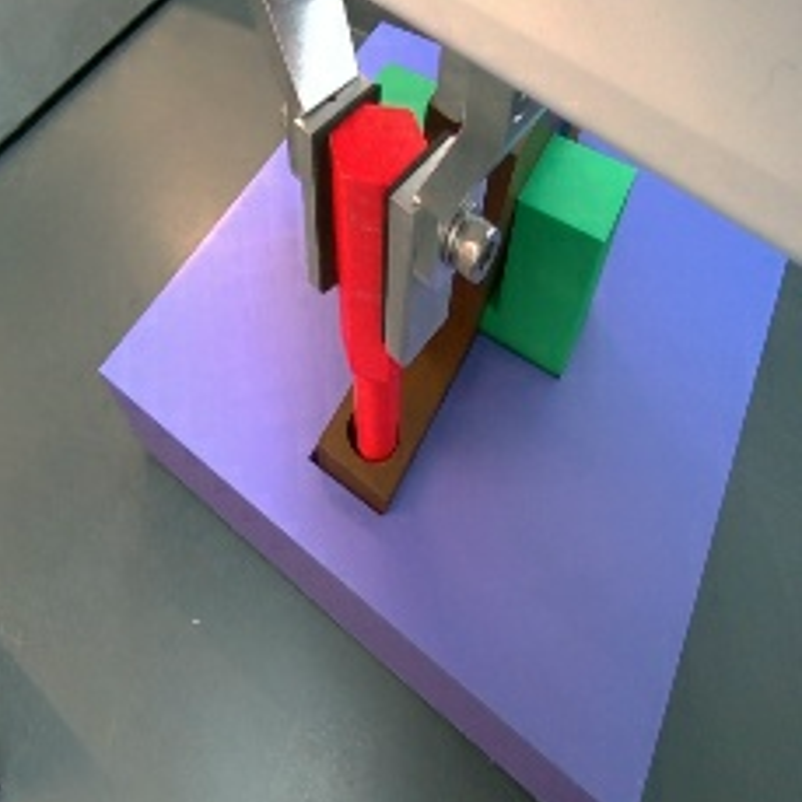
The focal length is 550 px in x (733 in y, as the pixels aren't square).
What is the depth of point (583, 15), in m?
0.064
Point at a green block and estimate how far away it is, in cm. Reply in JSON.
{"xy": [558, 246], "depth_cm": 18.2}
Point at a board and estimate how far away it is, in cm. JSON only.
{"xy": [593, 611], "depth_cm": 17.9}
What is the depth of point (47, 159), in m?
0.384
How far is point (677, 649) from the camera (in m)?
0.172
